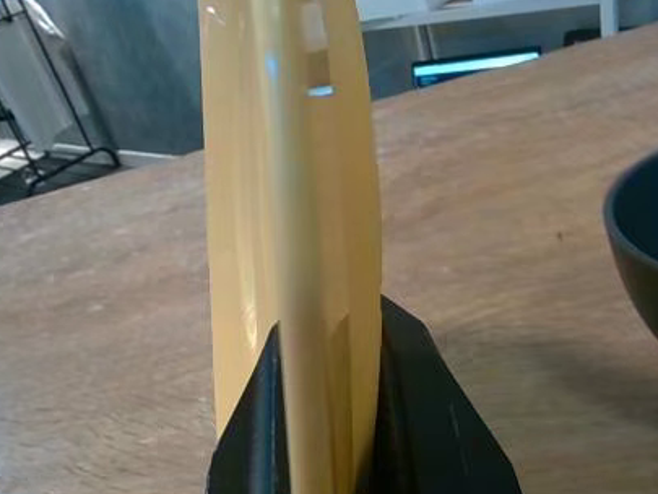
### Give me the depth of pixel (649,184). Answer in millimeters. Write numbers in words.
two hundred fifteen millimetres

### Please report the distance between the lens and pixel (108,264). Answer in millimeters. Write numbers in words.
four hundred one millimetres

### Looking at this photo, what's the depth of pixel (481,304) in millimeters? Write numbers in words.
two hundred sixty-four millimetres

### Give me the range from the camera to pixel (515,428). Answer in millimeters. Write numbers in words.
two hundred six millimetres

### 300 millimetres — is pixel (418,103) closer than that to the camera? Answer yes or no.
no

